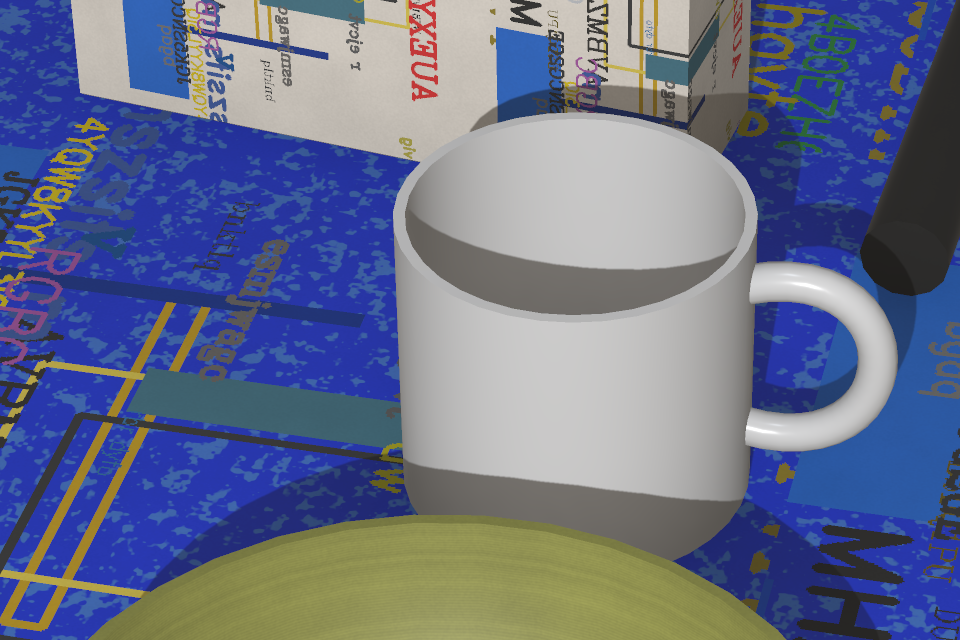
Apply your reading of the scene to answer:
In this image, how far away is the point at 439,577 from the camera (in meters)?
0.86

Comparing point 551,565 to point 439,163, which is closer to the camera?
point 551,565

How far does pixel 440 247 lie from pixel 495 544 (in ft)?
0.40

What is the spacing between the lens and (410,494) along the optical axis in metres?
0.95

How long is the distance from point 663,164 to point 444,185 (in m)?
0.06

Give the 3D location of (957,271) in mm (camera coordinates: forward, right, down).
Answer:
(1029, 133, -14)

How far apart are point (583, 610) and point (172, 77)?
301mm

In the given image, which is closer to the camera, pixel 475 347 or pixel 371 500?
pixel 475 347

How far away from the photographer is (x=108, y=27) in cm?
109.1

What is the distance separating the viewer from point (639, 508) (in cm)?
91.6

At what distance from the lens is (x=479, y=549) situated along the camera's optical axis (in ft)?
2.80

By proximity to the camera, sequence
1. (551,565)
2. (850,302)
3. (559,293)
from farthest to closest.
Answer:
(559,293), (850,302), (551,565)

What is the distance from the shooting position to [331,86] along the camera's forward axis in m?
1.07

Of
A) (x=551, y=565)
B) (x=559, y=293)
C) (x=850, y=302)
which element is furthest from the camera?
(x=559, y=293)

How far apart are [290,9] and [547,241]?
13.5 centimetres

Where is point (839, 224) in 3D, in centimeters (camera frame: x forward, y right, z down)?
(104.8, 10.2, -2.7)

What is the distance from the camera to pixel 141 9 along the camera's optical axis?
3.550 feet

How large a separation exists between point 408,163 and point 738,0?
107 millimetres

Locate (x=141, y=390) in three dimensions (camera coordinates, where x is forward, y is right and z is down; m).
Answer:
(0.993, -0.091, 0.019)

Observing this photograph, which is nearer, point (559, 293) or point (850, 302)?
point (850, 302)

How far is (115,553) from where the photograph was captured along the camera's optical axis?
939mm

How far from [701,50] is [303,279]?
0.13 meters

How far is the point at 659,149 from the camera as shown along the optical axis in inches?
37.27
